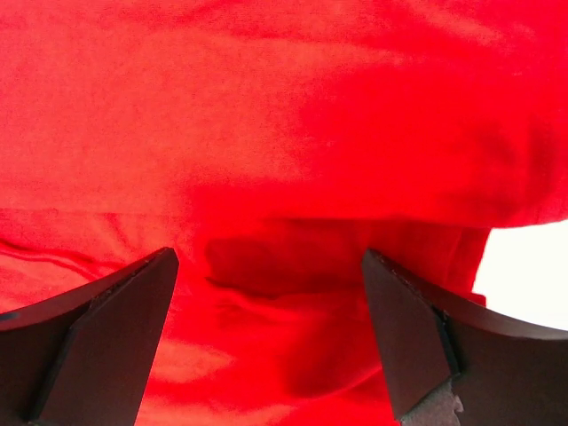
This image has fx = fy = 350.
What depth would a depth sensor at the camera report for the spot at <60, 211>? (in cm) About 17.6 cm.
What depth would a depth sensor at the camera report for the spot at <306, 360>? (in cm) About 16.0 cm.
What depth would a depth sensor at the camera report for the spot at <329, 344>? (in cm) About 15.7 cm.
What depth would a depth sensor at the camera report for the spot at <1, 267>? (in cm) About 19.1 cm.
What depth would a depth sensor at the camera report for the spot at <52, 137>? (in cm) About 16.5 cm.
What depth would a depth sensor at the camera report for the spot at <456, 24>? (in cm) About 11.5 cm.
